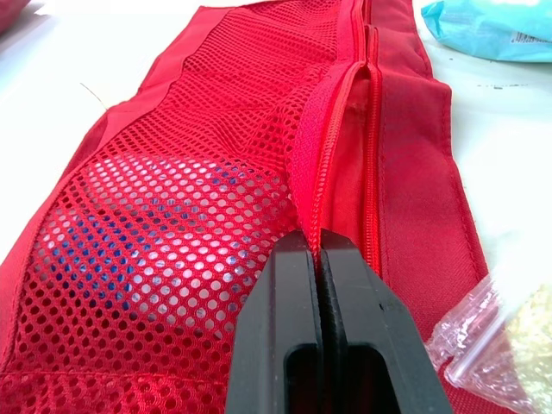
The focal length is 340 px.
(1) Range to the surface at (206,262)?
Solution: 101 mm.
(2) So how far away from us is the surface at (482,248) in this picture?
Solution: 118 mm.
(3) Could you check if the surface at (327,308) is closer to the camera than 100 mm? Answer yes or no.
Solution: Yes.
